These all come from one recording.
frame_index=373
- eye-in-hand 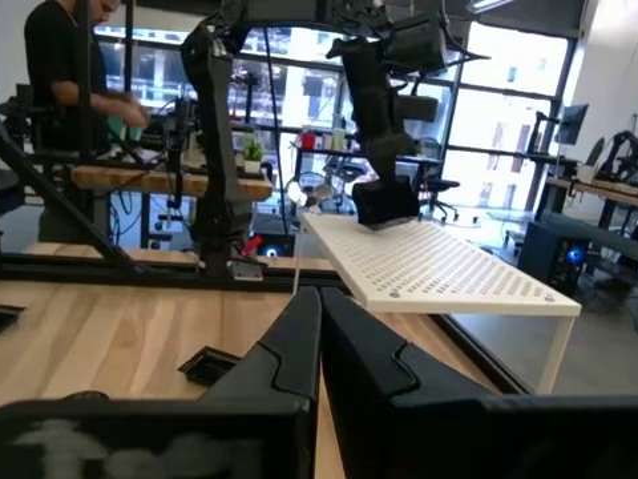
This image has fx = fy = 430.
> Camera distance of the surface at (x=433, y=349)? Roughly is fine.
64 centimetres
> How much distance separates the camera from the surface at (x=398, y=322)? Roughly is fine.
71 centimetres
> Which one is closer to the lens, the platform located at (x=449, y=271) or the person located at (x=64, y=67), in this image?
The platform
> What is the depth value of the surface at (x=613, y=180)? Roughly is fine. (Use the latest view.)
357 centimetres
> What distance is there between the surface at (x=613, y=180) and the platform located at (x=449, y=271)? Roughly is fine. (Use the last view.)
380 centimetres
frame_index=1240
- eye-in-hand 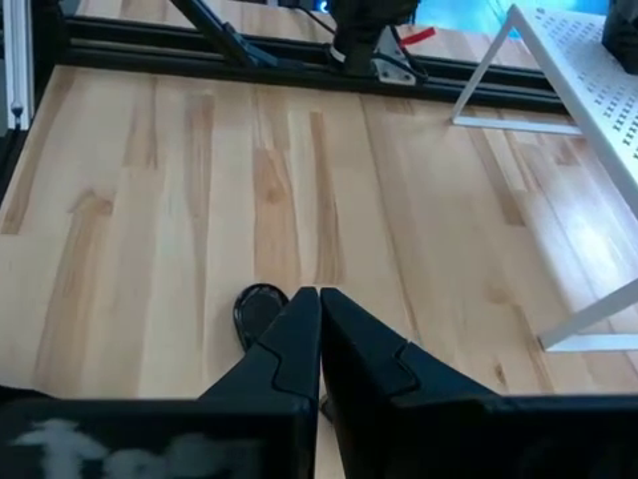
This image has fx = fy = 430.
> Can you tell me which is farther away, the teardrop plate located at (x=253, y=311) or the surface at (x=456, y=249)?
The surface at (x=456, y=249)
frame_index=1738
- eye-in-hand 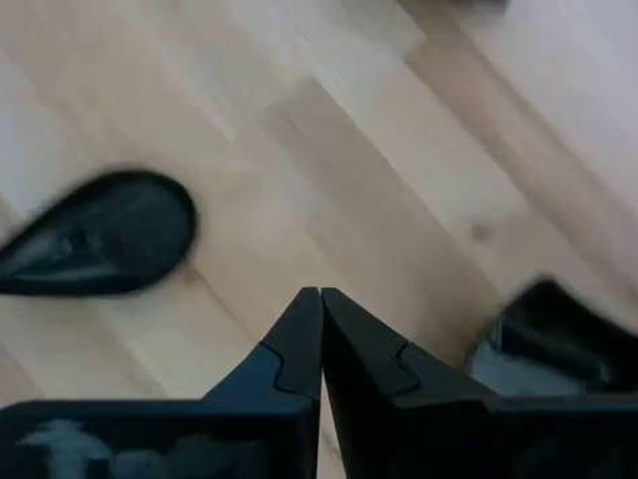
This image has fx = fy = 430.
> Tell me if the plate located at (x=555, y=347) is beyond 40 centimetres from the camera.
No
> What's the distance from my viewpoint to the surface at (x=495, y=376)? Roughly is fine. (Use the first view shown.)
58 centimetres
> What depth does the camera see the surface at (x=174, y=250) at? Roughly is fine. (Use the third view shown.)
17 centimetres
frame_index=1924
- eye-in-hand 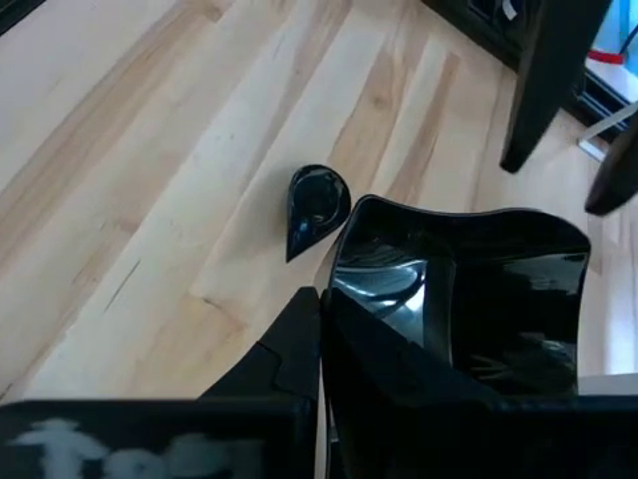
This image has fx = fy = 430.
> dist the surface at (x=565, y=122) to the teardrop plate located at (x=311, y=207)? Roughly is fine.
39 centimetres
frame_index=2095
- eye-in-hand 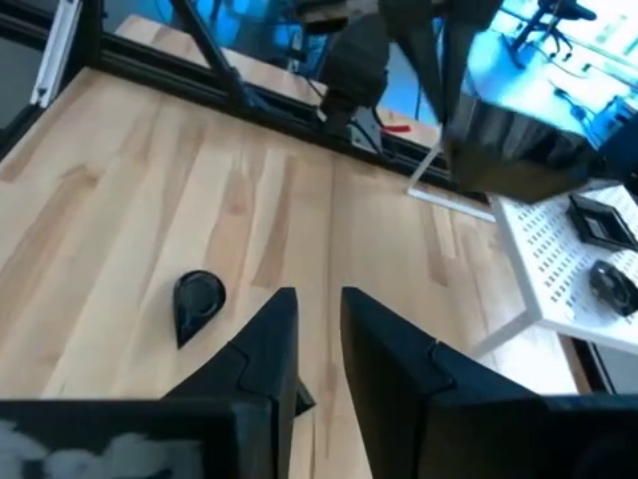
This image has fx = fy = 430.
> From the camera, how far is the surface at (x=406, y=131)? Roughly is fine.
76 centimetres
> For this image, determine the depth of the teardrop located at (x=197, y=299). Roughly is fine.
40 centimetres
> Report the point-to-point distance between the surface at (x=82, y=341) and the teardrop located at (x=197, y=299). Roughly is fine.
10 centimetres
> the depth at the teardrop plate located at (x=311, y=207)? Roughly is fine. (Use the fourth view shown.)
31 centimetres
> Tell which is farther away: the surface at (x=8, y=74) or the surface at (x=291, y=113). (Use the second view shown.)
The surface at (x=291, y=113)
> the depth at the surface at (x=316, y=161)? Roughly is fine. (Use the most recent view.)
63 centimetres
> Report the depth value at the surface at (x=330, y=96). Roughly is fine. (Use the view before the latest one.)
37 centimetres
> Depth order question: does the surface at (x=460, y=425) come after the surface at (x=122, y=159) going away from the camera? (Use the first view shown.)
No
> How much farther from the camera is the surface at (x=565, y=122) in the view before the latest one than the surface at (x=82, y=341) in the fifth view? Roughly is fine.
18 centimetres
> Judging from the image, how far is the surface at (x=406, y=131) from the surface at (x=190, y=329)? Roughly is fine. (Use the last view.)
54 centimetres
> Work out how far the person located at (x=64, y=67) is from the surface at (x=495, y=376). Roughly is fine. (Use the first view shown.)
189 centimetres
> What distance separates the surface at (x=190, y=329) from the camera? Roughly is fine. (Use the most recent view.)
37 centimetres
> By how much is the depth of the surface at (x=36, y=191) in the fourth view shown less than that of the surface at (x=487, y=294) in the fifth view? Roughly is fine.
35 centimetres
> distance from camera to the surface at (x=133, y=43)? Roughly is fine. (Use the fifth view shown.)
61 centimetres
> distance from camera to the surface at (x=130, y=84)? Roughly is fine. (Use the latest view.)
58 centimetres
